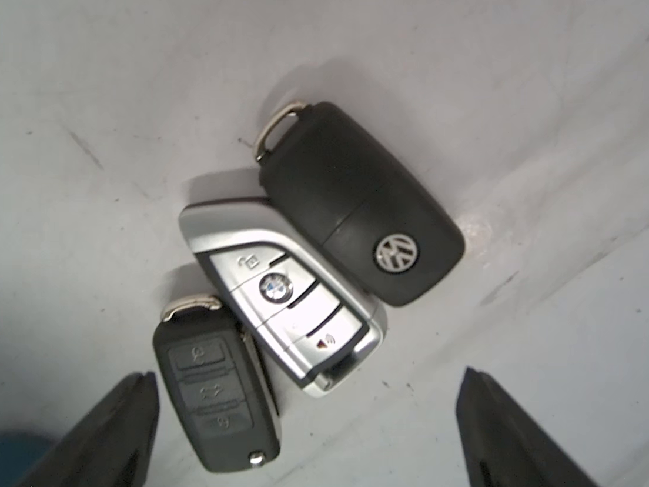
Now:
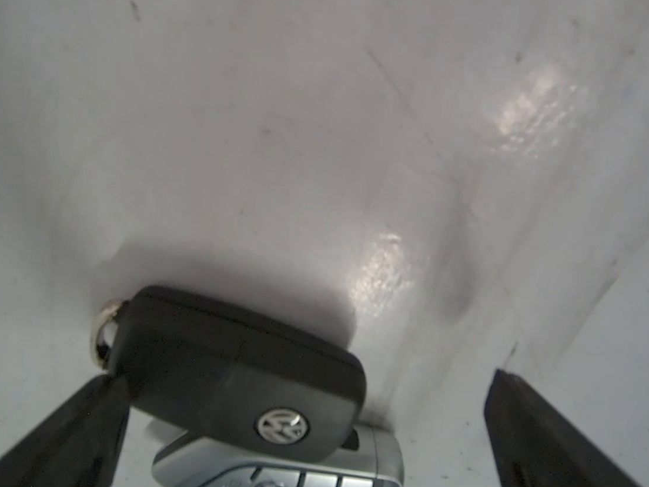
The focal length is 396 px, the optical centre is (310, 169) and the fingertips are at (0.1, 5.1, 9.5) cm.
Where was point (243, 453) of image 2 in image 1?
[289, 235]
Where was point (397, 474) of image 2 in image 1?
[381, 332]
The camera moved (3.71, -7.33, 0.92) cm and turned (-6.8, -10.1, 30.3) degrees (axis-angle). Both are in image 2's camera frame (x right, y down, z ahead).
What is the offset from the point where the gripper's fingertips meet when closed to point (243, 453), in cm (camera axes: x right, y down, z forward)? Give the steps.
In image 1: (289, 235)
Lens distortion: small
Without the rotation = (289, 235) rotated by (6.8, 10.1, -30.3) degrees = (380, 173)
Disparity in y = 173 - 453 = -280 px
Pixels from centre = 173 - 169 = 4 px
Depth = (focal length · move down - pixels from centre · move ahead) / disparity = (396 · (-7.33) - 4 · 0.92) / (-280) = (-2902.68 - 3.68) / (-280) = -2906.36 / (-280) = 10.4 cm
Right of the camera ≈ -1.8 cm
Down from the camera ≈ 7.0 cm
From the fingertips = (right, down, depth) - fingertips = (-1.8, 7.0, 10.4) - (0.1, 5.1, 9.5) = (-1.9, 1.9, 0.9) cm
Between the fingers? no
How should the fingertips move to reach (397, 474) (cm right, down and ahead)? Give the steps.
In image 1: (381, 332)
Lens distortion: small
Without the rotation = (381, 332) rotated by (6.8, 10.1, -30.3) degrees = (514, 213)
Disparity in y = 213 - 474 = -261 px
Pixels from centre = 213 - 169 = 44 px
Depth = (focal length · move down - pixels from centre · move ahead) / disparity = (396 · (-7.33) - 44 · 0.92) / (-261) = (-2902.68 - 40.48) / (-261) = -2943.16 / (-261) = 11.3 cm
Right of the camera ≈ 2.5 cm
Down from the camera ≈ 8.1 cm
From the fingertips = (right, down, depth) - fingertips = (2.5, 8.1, 11.3) - (0.1, 5.1, 9.5) = (2.4, 3.0, 1.8) cm
Between the fingers? no
